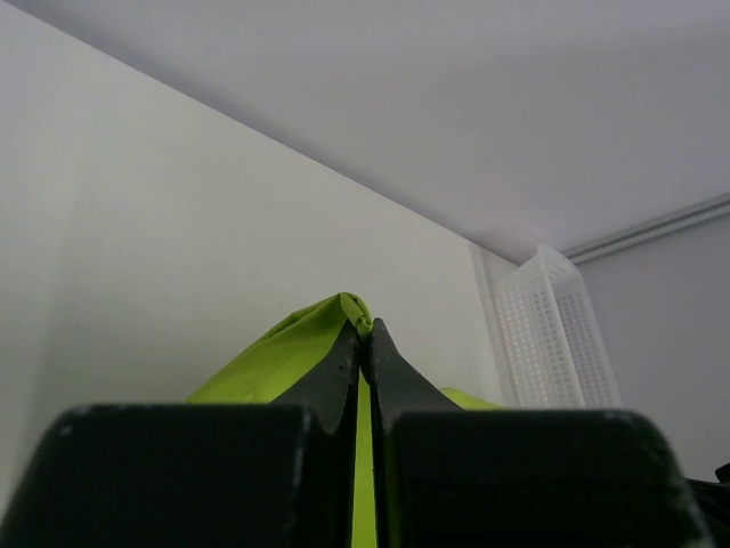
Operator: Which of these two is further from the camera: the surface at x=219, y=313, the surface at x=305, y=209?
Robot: surface at x=305, y=209
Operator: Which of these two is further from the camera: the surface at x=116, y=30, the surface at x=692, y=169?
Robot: surface at x=692, y=169
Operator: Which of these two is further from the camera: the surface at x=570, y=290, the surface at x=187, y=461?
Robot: surface at x=570, y=290
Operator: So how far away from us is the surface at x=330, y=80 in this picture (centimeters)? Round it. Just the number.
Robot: 41
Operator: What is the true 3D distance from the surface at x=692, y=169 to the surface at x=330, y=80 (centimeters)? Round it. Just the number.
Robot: 56
